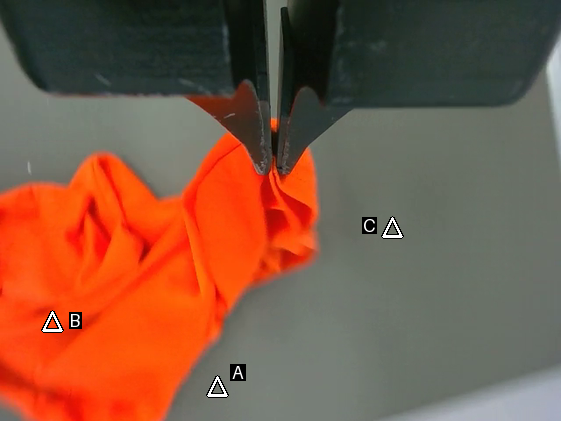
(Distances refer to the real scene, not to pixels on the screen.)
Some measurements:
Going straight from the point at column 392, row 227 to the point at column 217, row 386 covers 276mm.
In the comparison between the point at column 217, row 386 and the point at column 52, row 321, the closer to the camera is the point at column 52, row 321.
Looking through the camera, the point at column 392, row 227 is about 398mm away.
